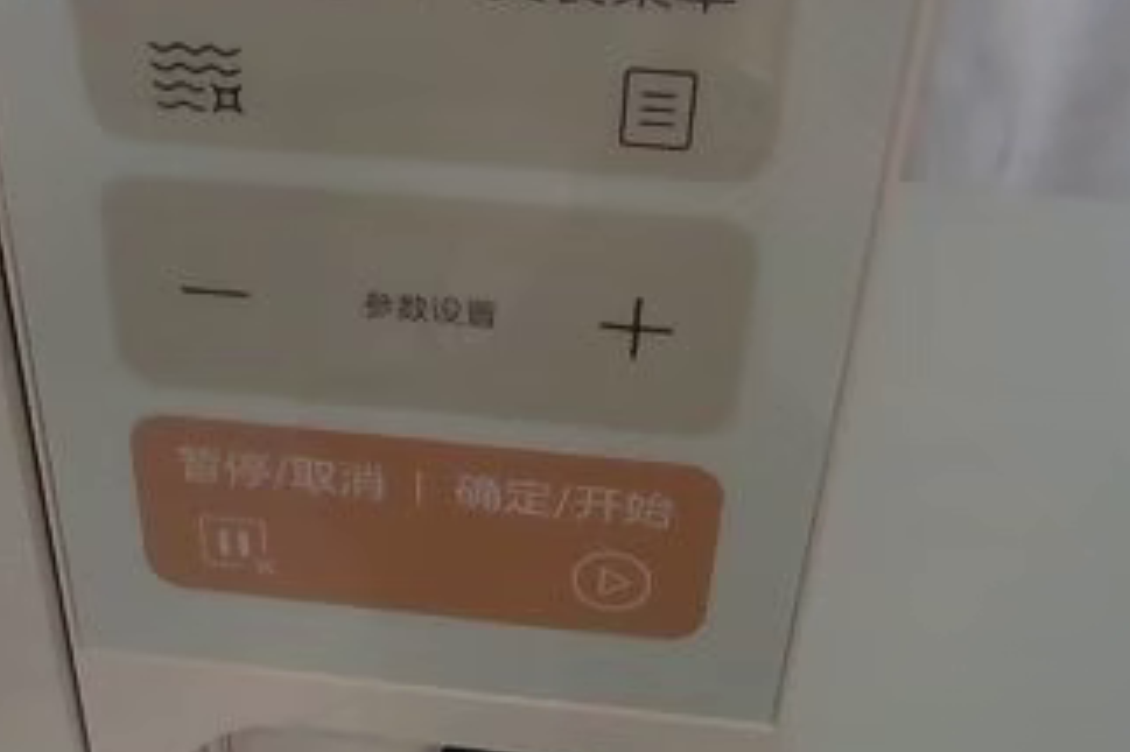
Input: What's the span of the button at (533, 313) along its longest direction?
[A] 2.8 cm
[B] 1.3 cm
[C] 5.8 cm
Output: C
